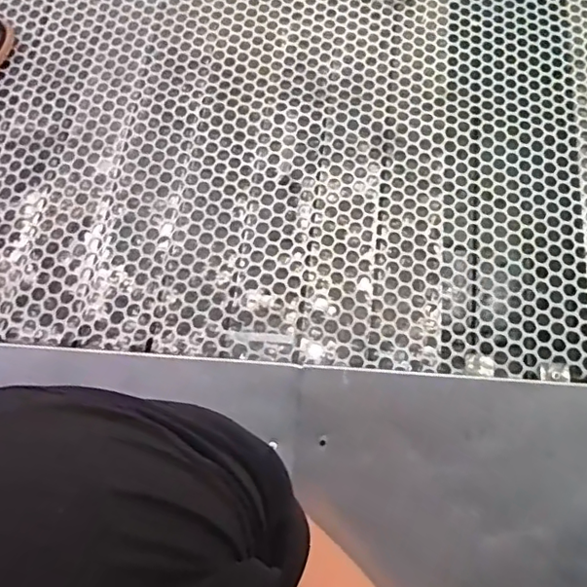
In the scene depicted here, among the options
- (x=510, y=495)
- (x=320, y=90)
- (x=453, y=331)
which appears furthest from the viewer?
(x=320, y=90)

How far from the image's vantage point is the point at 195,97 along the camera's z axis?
58.7 centimetres

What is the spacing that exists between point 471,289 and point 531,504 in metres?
0.183

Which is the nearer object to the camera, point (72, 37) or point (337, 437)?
point (337, 437)

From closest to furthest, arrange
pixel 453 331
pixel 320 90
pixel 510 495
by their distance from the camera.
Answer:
pixel 510 495 < pixel 453 331 < pixel 320 90

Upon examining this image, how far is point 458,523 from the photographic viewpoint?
1.421 feet

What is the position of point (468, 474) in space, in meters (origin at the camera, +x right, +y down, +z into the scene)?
(0.142, 0.141, 0.440)

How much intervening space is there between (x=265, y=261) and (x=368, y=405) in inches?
6.60

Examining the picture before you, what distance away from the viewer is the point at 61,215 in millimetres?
567

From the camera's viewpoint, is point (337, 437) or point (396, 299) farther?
point (396, 299)

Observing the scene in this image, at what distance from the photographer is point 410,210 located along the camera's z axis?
20.86 inches

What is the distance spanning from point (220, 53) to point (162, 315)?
0.298 meters

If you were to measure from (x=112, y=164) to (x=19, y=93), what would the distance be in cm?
14.1

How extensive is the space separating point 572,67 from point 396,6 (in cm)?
21.0

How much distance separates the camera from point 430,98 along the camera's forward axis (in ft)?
1.825

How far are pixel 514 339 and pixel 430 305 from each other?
0.082 m

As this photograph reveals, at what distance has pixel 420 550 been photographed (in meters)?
0.430

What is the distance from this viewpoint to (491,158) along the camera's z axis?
0.536m

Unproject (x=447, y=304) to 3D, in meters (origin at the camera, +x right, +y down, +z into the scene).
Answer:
(0.145, 0.009, 0.501)

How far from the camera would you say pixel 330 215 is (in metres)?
0.538

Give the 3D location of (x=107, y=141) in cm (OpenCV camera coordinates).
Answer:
(-18.8, -16.0, 58.4)

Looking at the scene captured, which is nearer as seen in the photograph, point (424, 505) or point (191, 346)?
point (424, 505)

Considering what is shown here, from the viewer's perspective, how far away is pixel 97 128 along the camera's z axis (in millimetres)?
589
